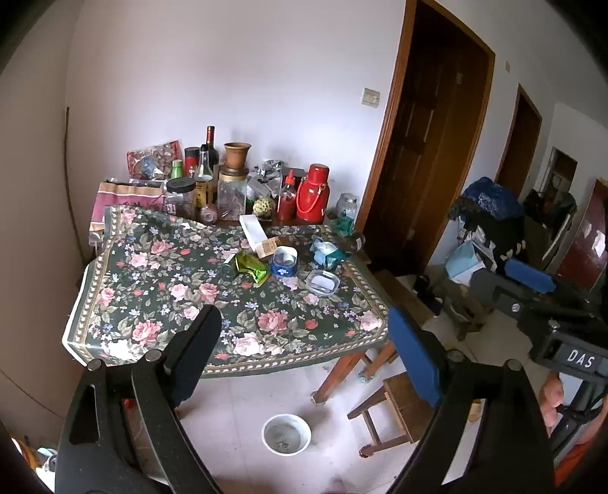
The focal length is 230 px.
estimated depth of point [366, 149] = 1.057 metres
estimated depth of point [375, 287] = 0.567 metres
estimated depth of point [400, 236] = 1.972 metres
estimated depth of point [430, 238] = 1.695 metres
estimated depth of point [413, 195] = 1.769 metres
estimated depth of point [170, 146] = 0.769 metres
